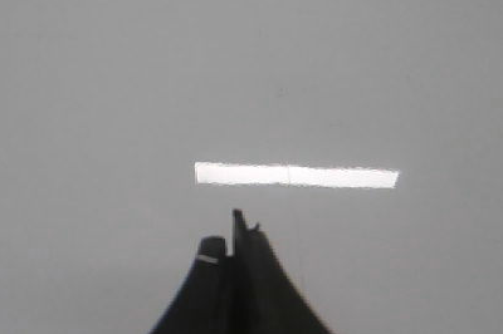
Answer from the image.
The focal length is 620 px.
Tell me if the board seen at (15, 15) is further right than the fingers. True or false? False
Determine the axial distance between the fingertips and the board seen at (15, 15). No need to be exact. 29 cm
